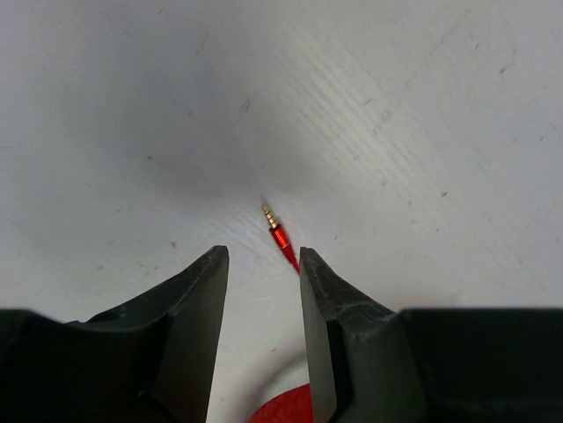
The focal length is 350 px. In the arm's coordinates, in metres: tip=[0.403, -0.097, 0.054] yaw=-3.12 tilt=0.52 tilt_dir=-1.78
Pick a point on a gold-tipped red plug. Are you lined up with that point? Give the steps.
Gold-tipped red plug: at (278, 233)
Going straight down, the gripper lands at: (256, 221)
Offset right in the image ≈ 0.011 m
Offset up in the image ≈ -0.007 m
Image right, in the arm's axes = (cos(yaw), sin(yaw)) = (cos(-3.12), sin(-3.12)) = (-1.000, -0.022)
Image up, in the arm's axes = (-sin(yaw), cos(yaw)) = (0.022, -1.000)
Move = offset right × image right + offset up × image up = 0.011 × (-1.000, -0.022) + (-0.007) × (0.022, -1.000) = (-0.011, 0.007) m
Target = tip + move = (0.403, -0.097) + (-0.011, 0.007) = (0.392, -0.090) m
Length of the move = √((-0.011)² + 0.007²) = 0.013 m
Lined up (within 0.02 m)? 0.013 < 0.02, so yes
